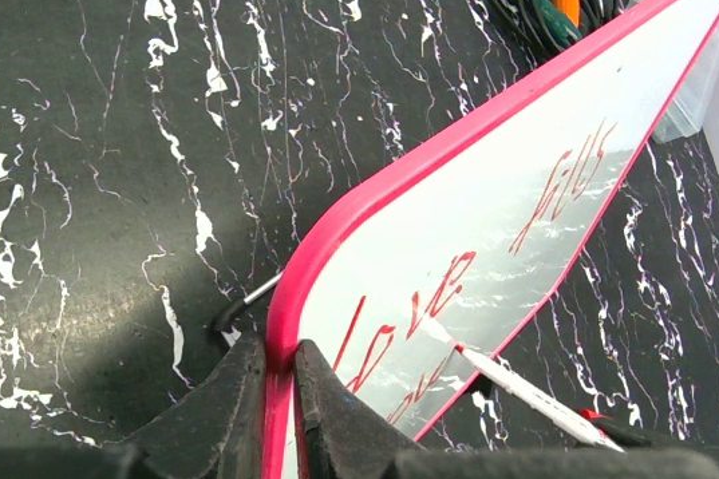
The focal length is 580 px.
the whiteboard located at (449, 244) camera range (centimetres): 19
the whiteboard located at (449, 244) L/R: right
